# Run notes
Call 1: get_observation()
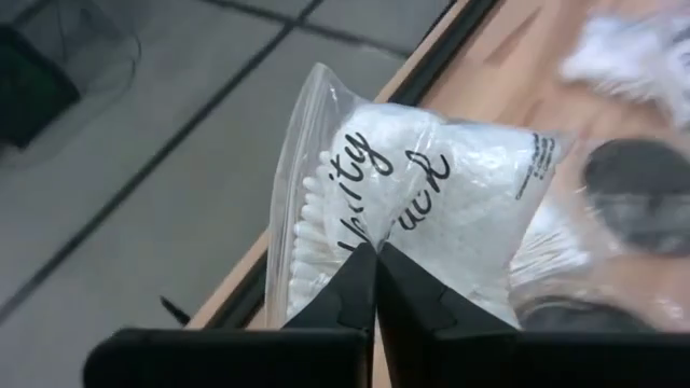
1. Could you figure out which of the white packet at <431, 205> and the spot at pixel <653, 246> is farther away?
The spot at pixel <653, 246>.
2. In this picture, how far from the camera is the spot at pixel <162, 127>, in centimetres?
About 181.6 centimeters.
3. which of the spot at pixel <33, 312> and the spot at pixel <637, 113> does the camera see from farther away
The spot at pixel <33, 312>.
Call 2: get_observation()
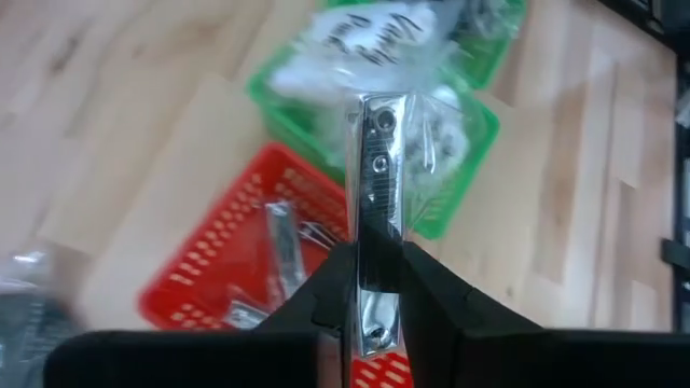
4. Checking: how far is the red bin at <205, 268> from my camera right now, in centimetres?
About 21.2 centimeters.
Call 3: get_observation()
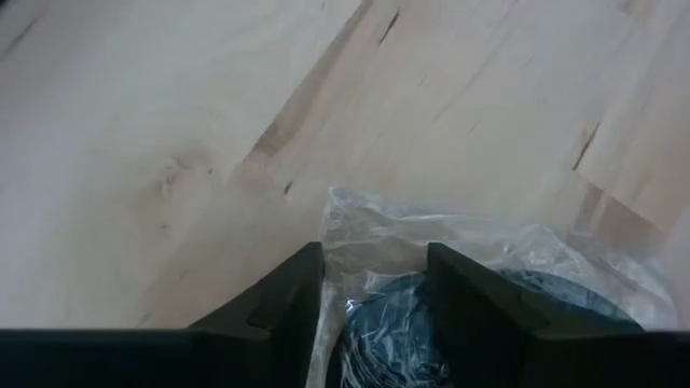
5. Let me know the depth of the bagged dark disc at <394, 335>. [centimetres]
About 9.9 centimeters.
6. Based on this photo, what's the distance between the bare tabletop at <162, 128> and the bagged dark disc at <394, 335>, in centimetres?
About 9.1 centimeters.
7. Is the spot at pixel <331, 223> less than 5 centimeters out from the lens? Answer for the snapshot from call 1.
No.
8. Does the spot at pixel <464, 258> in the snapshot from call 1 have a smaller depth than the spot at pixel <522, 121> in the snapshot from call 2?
Yes.
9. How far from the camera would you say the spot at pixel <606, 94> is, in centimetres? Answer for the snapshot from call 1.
About 30.6 centimeters.
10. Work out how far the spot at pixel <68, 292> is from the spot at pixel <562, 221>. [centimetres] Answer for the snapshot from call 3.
About 15.0 centimeters.
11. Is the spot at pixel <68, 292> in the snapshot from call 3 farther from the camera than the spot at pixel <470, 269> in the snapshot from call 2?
No.
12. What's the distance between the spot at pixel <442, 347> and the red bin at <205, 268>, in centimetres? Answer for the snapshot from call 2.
About 18.1 centimeters.
